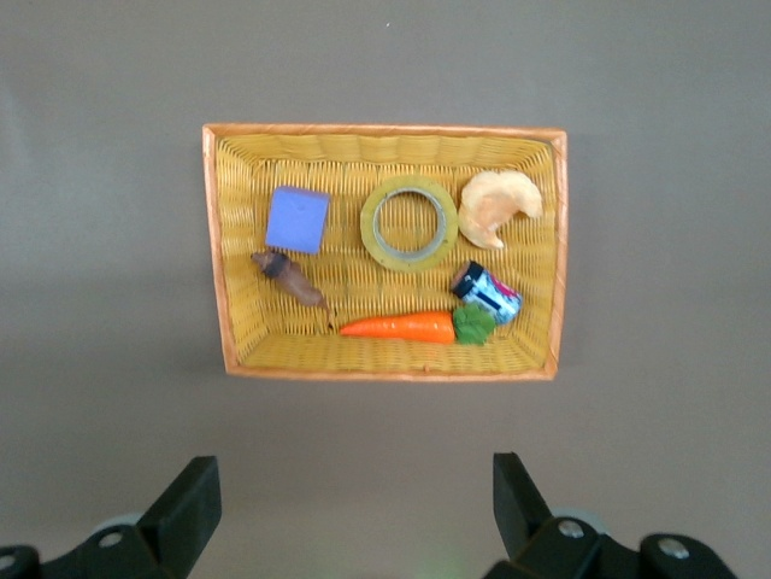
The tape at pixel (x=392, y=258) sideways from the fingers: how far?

0.019 meters to the right

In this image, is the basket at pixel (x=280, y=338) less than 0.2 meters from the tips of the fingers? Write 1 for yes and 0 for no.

0

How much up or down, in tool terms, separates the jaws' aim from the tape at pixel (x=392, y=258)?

0.053 meters up

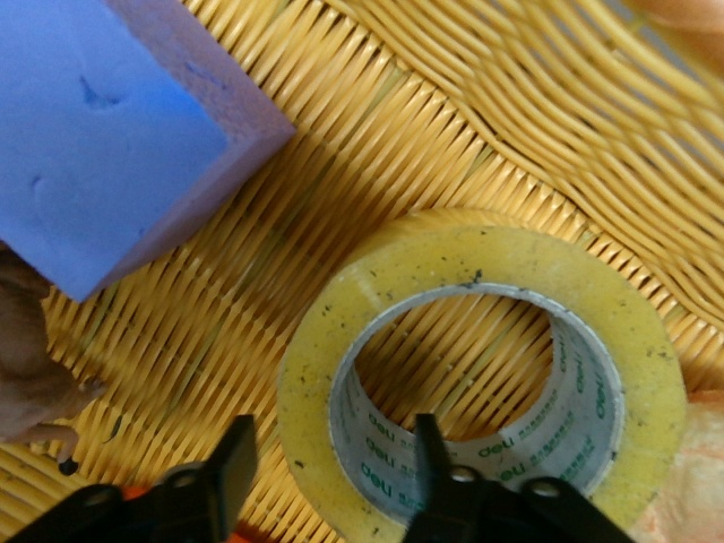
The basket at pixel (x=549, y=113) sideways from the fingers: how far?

0.062 meters to the right

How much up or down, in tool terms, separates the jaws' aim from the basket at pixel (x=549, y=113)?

0.108 meters up

